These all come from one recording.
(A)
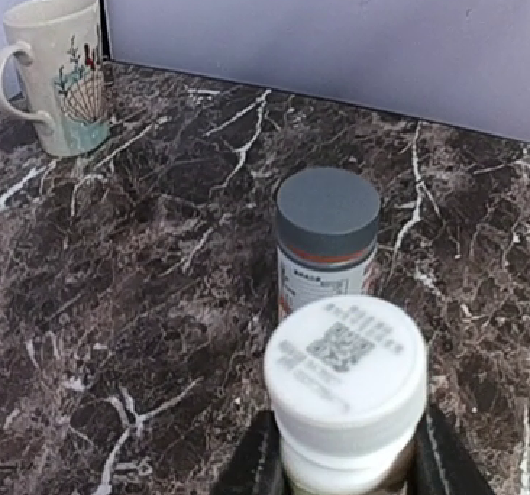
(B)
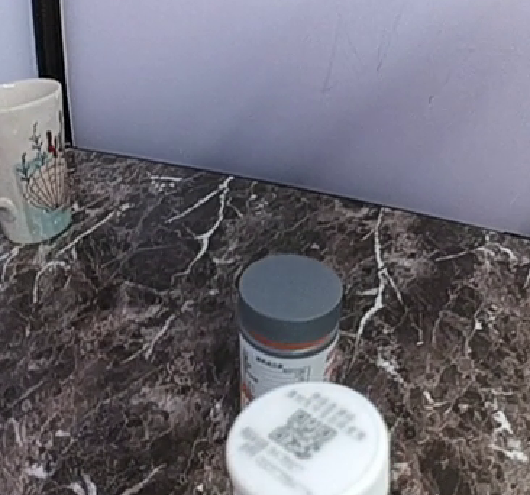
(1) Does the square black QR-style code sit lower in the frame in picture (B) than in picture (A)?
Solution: Yes.
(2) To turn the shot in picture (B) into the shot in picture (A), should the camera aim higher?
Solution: No.
